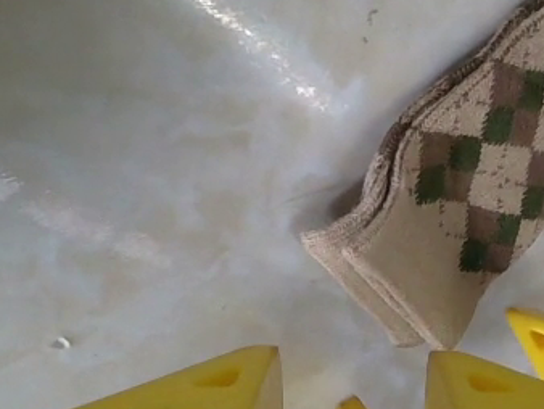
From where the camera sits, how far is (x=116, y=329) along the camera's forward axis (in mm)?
164

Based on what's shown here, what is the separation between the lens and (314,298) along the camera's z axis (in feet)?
0.63

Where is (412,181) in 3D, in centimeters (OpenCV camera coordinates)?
(3.7, -0.6, 16.6)

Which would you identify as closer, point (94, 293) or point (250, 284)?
point (94, 293)

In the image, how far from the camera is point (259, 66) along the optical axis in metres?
0.14

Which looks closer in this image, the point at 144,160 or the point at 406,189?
the point at 144,160

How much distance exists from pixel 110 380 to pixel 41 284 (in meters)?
0.04

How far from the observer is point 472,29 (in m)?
0.16

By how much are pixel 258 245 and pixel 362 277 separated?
0.03m

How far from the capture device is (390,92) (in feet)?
0.53

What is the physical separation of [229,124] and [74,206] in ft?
0.12

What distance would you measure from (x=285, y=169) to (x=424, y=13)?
52 mm

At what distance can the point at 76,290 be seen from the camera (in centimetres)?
15.3

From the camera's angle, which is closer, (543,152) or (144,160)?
(144,160)

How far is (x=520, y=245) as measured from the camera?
8.11 inches

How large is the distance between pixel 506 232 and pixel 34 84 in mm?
146

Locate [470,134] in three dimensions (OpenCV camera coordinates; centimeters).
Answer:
(5.4, -1.9, 16.7)

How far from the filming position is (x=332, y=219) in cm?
17.6

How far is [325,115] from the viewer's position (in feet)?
0.51

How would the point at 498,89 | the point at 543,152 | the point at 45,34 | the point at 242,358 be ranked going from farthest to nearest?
the point at 543,152, the point at 498,89, the point at 45,34, the point at 242,358

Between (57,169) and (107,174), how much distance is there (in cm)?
1.0

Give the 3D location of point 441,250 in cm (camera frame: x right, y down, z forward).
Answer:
(5.1, 1.4, 18.8)

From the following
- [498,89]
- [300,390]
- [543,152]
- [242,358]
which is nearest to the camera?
[242,358]
